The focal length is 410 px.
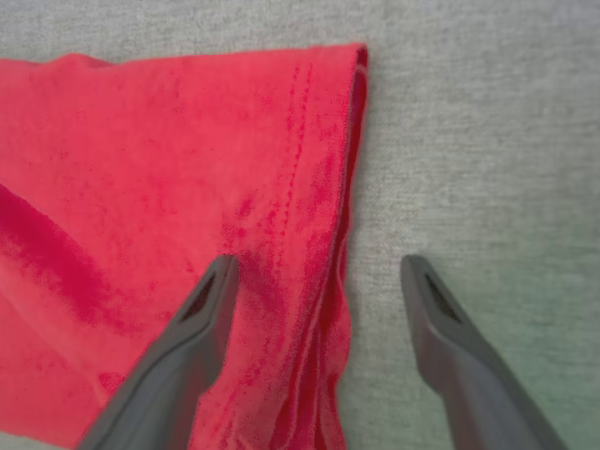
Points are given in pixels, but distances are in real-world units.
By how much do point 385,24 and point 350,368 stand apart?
99 millimetres

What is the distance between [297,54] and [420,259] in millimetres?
65

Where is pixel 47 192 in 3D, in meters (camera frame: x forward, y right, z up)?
(0.146, -0.089, 0.012)

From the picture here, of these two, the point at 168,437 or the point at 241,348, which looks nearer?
the point at 168,437

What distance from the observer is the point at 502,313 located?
0.102 metres

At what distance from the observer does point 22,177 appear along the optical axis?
5.84 inches

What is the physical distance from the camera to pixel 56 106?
14.2 centimetres

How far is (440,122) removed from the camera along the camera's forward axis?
10.9 cm

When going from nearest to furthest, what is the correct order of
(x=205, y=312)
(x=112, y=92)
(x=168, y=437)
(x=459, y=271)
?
(x=168, y=437), (x=205, y=312), (x=459, y=271), (x=112, y=92)

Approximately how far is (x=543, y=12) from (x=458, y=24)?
21 millimetres

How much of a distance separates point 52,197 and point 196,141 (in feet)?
0.201

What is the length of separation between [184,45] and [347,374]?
0.387ft

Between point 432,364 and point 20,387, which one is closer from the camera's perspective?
point 432,364

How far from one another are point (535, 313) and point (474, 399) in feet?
0.141

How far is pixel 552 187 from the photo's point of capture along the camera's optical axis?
99 millimetres

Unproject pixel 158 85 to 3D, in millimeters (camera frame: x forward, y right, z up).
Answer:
(130, -44, 44)

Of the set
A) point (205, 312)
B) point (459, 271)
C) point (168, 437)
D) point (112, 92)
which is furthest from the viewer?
point (112, 92)

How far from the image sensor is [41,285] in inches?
5.47

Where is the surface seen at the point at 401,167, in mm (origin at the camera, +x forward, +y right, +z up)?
(112, 28, 16)

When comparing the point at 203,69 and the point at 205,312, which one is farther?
the point at 203,69

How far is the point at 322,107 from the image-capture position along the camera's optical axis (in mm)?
110

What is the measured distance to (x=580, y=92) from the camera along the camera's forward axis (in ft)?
0.323

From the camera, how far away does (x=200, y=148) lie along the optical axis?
0.126m
